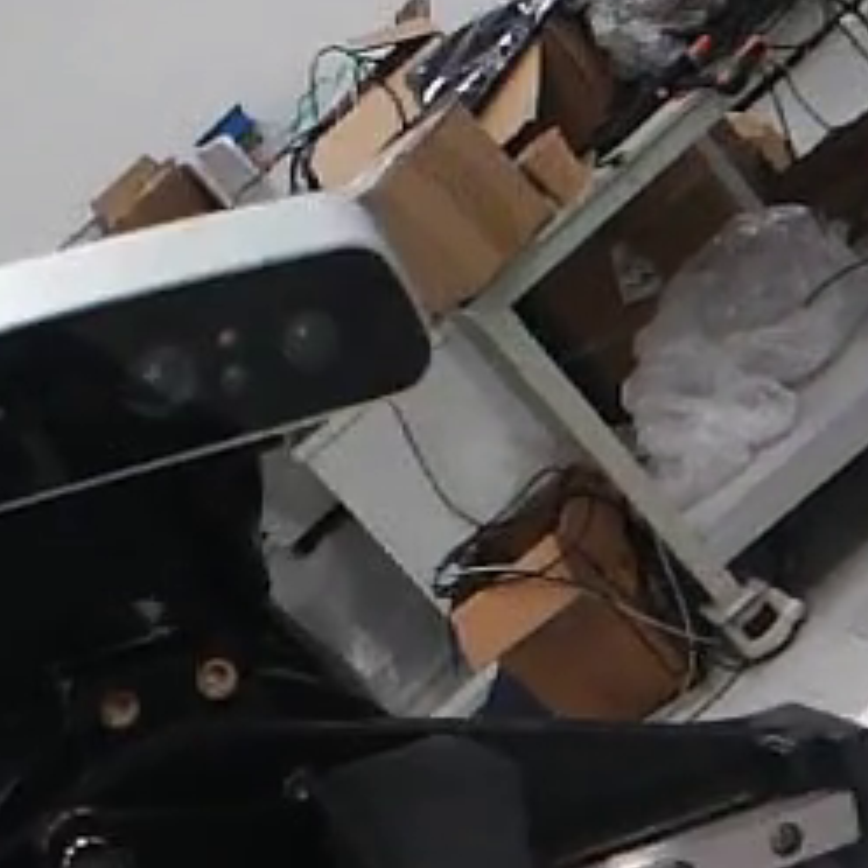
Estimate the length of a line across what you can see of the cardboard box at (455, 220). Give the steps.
Actual size ≈ 21.1 cm
Opposite edges: (388, 149), (498, 267)
Size in pixels = √((498 - 388)² + (267 - 149)²) = 161 px
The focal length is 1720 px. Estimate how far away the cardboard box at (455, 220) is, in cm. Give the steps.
Depth = focal length × actual size / size in pixels = 1720 × 21.1 / 161 = 225.4 cm
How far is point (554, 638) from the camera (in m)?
2.531
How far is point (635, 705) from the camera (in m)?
2.555
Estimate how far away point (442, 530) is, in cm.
288.8
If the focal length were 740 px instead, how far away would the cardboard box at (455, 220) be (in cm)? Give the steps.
Depth = focal length × actual size / size in pixels = 740 × 21.1 / 161 = 97.0 cm
